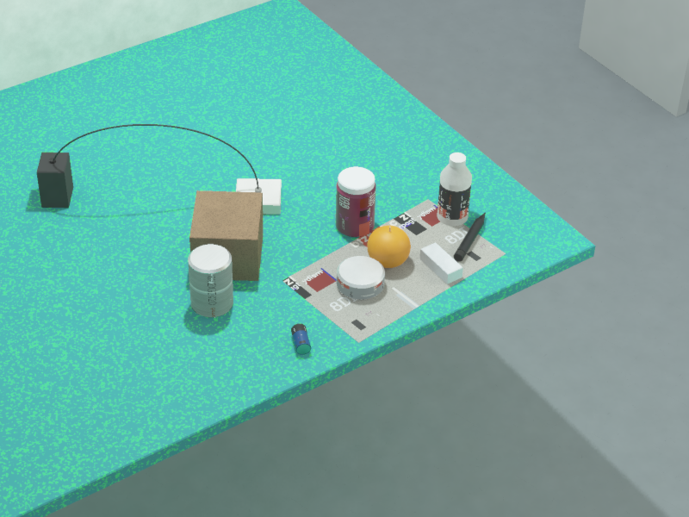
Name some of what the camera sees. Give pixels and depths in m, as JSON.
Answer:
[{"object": "can", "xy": [360, 277], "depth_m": 2.582}, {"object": "block", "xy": [441, 263], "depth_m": 2.631}]

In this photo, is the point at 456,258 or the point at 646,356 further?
the point at 646,356

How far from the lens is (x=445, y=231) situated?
273.7 centimetres

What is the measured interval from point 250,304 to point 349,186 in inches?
11.01

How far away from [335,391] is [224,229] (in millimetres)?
1020

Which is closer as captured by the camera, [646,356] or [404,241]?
[404,241]

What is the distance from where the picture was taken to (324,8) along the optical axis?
4.796 m

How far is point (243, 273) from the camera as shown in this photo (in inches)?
102.82

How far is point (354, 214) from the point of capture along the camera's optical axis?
2.676 m

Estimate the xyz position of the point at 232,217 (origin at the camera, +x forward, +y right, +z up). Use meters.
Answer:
(2.602, -0.196, 0.072)

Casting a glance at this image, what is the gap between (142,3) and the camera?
10.270 feet

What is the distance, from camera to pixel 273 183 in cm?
279.4

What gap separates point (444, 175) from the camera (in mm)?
2694

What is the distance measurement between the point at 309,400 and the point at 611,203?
1.114m

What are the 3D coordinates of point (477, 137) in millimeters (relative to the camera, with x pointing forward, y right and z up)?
(4284, 386, 351)

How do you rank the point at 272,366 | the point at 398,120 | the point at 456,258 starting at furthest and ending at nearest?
the point at 398,120 > the point at 456,258 > the point at 272,366

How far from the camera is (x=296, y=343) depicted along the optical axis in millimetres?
2478

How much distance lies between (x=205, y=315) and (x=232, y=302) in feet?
0.171
